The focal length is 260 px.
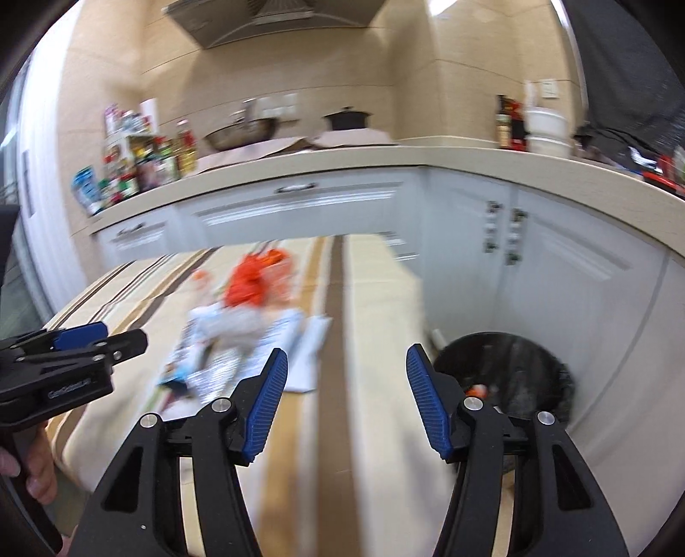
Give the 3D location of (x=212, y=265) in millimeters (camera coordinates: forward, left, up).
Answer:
(454, 255, 44)

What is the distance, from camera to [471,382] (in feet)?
1.620

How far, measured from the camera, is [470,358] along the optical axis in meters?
0.489

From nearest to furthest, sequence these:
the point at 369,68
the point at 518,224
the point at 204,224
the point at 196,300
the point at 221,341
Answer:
the point at 221,341 → the point at 196,300 → the point at 518,224 → the point at 204,224 → the point at 369,68

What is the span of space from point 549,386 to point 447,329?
1.623 feet

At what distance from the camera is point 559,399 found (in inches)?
11.66

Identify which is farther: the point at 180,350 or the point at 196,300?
the point at 196,300

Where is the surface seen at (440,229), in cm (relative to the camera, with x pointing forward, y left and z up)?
(77.2, -29.4, 18.5)

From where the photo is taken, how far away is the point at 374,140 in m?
0.810

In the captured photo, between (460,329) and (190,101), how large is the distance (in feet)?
5.190

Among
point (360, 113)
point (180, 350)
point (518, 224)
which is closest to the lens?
point (180, 350)

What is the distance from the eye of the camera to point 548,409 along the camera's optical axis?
1.046ft

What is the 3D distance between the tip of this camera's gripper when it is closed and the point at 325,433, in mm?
71

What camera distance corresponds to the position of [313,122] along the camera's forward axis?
3.623 feet

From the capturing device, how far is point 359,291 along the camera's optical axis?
1.061 ft

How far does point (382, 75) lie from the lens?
1026mm

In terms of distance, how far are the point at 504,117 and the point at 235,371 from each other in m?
1.052

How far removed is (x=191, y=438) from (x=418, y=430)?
14.4 cm

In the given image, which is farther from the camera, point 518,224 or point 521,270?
point 521,270

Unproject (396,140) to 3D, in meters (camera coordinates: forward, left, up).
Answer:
(1.190, -0.260, 0.764)

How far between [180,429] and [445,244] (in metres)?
0.807

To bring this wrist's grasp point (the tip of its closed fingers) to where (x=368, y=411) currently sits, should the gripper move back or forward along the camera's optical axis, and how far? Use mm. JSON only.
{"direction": "forward", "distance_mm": 44}

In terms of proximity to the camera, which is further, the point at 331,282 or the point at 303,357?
the point at 331,282

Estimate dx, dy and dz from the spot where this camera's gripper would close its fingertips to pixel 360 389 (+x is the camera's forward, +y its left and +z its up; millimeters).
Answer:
(64, -10, -42)

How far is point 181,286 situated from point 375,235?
375 millimetres

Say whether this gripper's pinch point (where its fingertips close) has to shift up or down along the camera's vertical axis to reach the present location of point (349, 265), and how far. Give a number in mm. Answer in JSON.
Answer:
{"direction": "up", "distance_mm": 71}

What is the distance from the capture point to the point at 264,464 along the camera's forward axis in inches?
5.44
